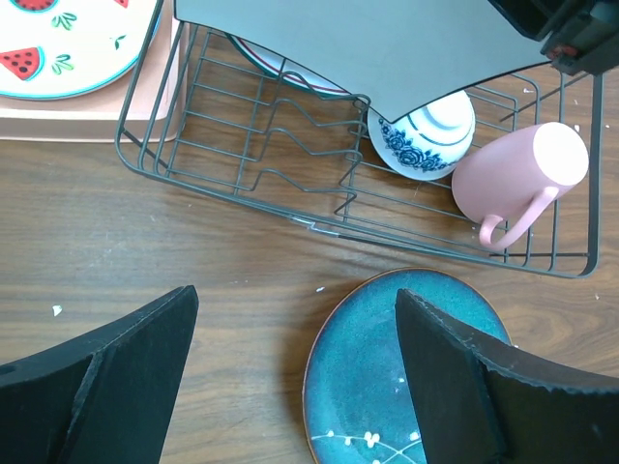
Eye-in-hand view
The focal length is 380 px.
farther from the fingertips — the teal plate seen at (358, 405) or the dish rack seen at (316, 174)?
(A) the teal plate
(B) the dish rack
B
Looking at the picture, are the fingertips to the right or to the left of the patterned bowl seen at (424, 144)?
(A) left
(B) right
A
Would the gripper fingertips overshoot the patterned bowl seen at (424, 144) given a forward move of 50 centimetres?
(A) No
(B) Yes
B
